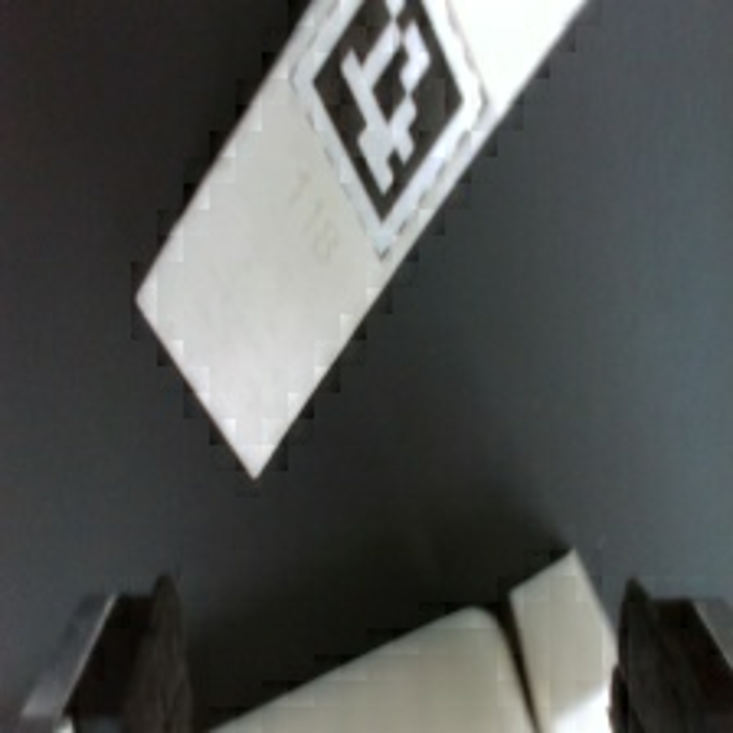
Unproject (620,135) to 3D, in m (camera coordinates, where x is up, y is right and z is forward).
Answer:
(0.031, 0.061, 0.128)

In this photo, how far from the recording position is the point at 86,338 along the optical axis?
0.418 ft

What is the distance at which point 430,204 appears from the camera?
0.095 metres

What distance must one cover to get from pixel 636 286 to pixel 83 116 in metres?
0.137

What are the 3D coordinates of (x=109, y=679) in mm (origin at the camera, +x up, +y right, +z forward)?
(-24, -35, 69)

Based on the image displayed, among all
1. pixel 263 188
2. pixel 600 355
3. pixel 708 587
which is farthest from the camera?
pixel 708 587

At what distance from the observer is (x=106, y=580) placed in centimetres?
14.3

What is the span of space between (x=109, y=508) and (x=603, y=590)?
0.143 meters

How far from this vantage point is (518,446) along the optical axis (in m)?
0.145

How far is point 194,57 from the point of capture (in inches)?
4.54

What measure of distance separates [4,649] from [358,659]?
0.327 ft

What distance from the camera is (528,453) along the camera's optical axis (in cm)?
14.5

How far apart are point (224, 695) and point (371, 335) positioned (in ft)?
0.253

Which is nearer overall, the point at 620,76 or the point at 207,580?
the point at 620,76

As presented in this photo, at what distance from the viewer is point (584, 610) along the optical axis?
14.1 centimetres

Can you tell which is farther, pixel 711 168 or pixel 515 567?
pixel 515 567

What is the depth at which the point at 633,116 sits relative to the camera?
0.127 metres

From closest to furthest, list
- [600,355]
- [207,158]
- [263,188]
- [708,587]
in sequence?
[263,188] → [207,158] → [600,355] → [708,587]

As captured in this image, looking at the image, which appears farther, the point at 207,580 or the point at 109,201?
the point at 207,580

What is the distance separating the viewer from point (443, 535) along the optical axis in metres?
0.149

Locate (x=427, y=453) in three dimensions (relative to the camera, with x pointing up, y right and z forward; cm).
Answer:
(-1.4, 1.5, 14.3)

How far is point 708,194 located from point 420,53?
9.0cm

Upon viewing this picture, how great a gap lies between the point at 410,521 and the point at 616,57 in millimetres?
85
